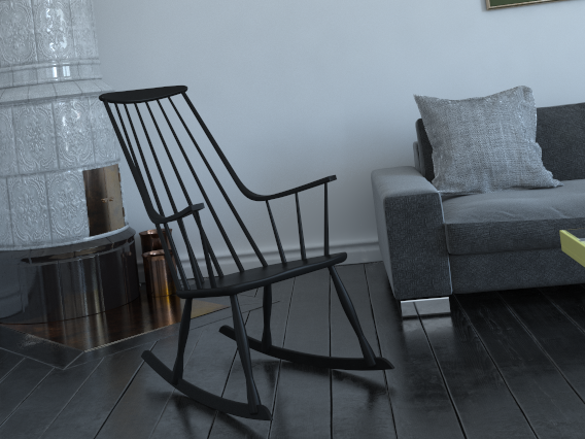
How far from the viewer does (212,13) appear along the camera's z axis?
4650 millimetres

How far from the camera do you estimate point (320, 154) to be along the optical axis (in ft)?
15.6

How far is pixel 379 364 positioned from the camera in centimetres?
301

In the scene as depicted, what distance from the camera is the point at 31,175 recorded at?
13.5 feet

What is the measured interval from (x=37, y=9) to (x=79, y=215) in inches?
38.7

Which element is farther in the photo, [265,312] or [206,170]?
[206,170]

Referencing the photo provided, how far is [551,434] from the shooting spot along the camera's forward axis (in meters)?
2.48

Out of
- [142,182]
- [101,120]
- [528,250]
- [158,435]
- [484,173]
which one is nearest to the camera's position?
[158,435]

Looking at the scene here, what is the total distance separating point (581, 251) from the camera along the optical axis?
276cm

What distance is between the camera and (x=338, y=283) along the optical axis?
3025 millimetres

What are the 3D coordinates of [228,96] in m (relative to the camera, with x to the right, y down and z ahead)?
(-0.34, -0.64, 4.71)

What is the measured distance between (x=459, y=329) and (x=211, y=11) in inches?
84.3

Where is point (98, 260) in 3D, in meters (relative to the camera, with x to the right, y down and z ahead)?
(-0.91, 0.19, 4.26)

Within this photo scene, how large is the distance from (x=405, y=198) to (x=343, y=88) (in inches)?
49.1

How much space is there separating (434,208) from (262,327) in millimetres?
839

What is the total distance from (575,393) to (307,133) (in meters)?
2.30

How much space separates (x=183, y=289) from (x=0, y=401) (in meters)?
0.77

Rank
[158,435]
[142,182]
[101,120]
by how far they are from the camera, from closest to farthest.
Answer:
[158,435]
[142,182]
[101,120]

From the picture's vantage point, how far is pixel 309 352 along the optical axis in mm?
3365

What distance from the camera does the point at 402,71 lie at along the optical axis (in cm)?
466

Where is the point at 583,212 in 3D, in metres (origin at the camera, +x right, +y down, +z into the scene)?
(1.11, -0.03, 3.60)

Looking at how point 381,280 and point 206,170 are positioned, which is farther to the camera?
point 206,170

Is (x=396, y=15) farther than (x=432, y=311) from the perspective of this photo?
Yes
